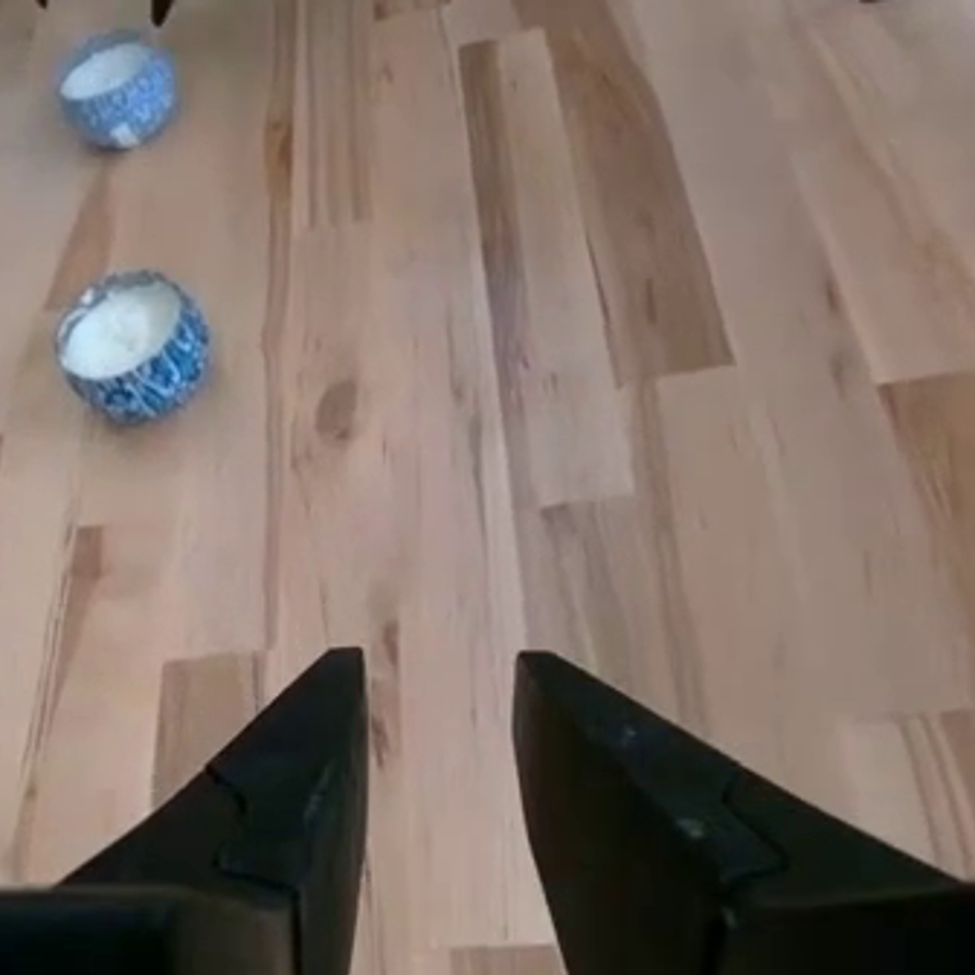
Give me the width of the blue-patterned candle cup at (132, 329), please.
Options: 113 mm | 31 mm | 216 mm | 60 mm
60 mm
